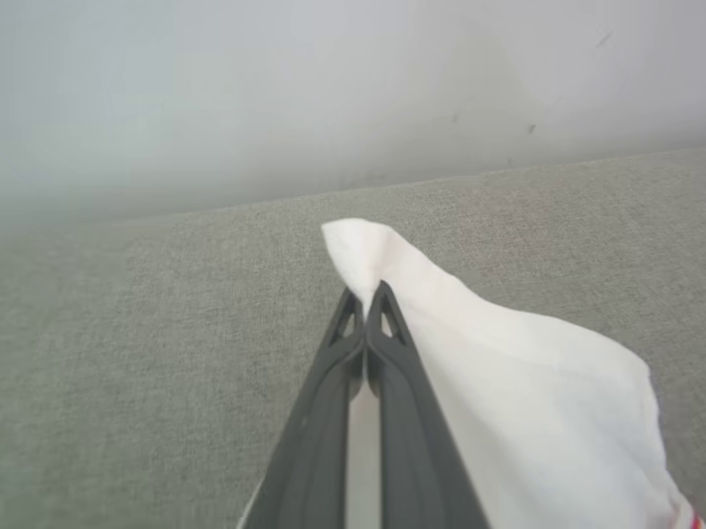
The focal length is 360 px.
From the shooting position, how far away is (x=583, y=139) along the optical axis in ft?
1.141

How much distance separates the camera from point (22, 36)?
213mm

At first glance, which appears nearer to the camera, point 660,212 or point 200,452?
point 200,452

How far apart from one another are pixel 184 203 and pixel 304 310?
0.254 meters

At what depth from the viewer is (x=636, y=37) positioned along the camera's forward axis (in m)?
0.260

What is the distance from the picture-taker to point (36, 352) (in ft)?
0.500

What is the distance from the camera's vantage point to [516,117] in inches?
12.45

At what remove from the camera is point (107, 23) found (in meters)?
0.214

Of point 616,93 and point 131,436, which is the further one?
point 616,93

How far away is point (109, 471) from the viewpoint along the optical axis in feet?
0.409

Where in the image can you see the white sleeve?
(516,368)

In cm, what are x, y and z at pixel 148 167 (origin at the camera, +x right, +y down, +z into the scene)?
(-18.0, -8.5, 31.1)

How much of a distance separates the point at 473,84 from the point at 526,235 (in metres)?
0.165

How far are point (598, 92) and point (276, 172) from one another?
0.298 meters

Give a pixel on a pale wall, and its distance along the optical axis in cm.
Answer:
(259, 95), 26.9 cm

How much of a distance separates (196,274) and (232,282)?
0.020m

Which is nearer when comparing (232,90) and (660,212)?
(660,212)

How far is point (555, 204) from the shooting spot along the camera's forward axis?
19.9cm

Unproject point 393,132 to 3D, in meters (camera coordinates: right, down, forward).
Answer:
(0.036, -0.117, 0.312)
